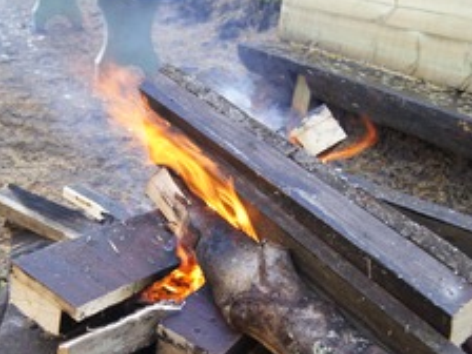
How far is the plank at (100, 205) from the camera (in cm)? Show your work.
Edges: (63, 186), (126, 218)
Actual size ≈ 18.4 cm
Apparent size = √((126 - 63)² + (218 - 186)²) = 71 px
Focal length ≈ 630 px
Depth = focal length · actual size / apparent size = 630 · 18.4 / 71 = 163.3 cm
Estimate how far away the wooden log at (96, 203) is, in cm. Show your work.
Edges: (63, 187), (126, 218)
Actual size ≈ 18.2 cm
Apparent size = √((126 - 63)² + (218 - 187)²) = 70 px
Depth = focal length · actual size / apparent size = 630 · 18.2 / 70 = 163.8 cm
